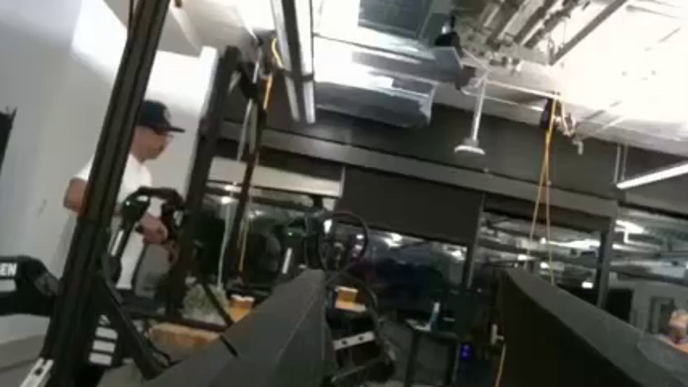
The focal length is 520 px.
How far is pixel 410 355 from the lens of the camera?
4.22 metres

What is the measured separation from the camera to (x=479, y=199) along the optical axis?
469.9 cm

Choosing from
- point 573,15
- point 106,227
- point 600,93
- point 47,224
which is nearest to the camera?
point 106,227

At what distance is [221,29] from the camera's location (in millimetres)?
4080

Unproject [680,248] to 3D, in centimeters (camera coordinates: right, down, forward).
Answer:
(307.8, 49.8, 459.2)

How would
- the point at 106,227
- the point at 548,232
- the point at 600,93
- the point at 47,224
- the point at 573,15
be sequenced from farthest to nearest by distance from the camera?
the point at 548,232, the point at 600,93, the point at 47,224, the point at 573,15, the point at 106,227

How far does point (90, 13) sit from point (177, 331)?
3034 millimetres

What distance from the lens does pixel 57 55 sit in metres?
3.71

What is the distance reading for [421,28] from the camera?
3.25m

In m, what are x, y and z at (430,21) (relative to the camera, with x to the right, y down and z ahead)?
(0.521, -1.034, 3.166)

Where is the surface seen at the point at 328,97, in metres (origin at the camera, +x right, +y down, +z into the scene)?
(-0.128, -0.852, 4.702)

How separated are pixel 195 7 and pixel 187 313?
2.66 m

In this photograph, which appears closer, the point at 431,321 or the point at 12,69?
the point at 12,69

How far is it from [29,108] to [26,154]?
1.047 feet

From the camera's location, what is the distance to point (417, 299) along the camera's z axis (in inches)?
169.63

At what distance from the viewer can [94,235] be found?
0.75m

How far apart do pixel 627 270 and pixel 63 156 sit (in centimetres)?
463.5

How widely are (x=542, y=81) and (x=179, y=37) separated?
2818 millimetres

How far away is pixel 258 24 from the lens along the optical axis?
3894mm

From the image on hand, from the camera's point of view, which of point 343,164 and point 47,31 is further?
point 343,164

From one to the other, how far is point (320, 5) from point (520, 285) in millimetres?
3536

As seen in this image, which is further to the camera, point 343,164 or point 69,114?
point 343,164

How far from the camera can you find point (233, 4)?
3.70 meters
